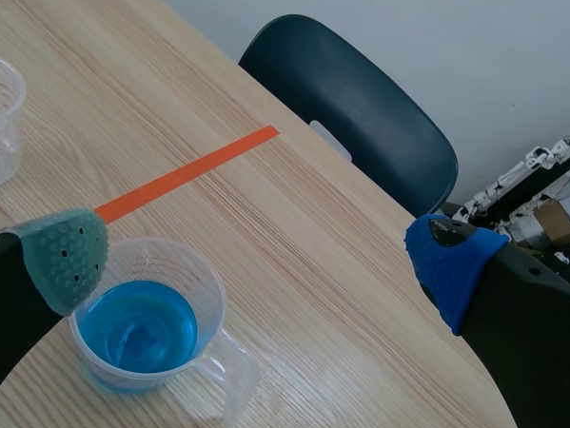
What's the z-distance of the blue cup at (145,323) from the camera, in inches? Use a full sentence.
The blue cup at (145,323) appears at a camera distance of 11.5 inches.
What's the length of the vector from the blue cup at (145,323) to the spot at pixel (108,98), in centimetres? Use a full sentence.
The blue cup at (145,323) and the spot at pixel (108,98) sit about 28.3 centimetres from each other.
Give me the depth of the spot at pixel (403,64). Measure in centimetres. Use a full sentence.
The estimated depth of the spot at pixel (403,64) from the camera is 126.3 centimetres.
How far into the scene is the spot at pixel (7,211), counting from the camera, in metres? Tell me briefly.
The depth of the spot at pixel (7,211) is 0.315 metres.
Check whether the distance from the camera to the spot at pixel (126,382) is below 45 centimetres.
yes
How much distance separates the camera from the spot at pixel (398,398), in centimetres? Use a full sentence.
The spot at pixel (398,398) has a depth from the camera of 35.9 centimetres.
